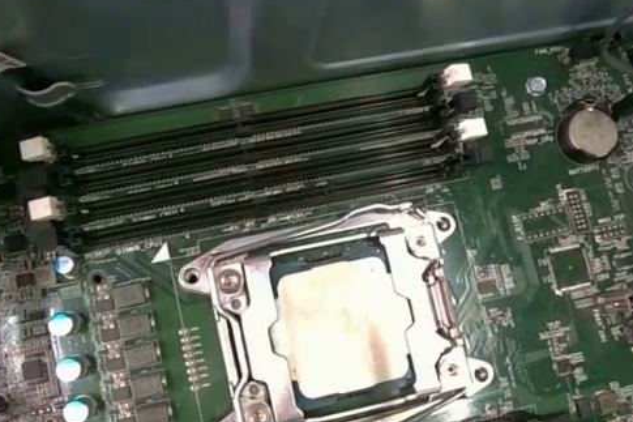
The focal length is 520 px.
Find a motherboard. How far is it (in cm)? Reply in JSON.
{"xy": [437, 256], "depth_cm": 18.6}
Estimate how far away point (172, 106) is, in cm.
19.1
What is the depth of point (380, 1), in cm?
15.7
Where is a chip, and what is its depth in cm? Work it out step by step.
Location: (127, 295)
Edge pixels: (113, 298), (145, 291)
Apparent size = sqrt((145 - 113)^2 + (298 - 291)^2) = 33 px
Real size ≈ 1.1 cm
Distance from the camera = focal length * real size / apparent size = 520 * 1.1 / 33 = 17.3 cm
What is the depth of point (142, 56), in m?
0.162
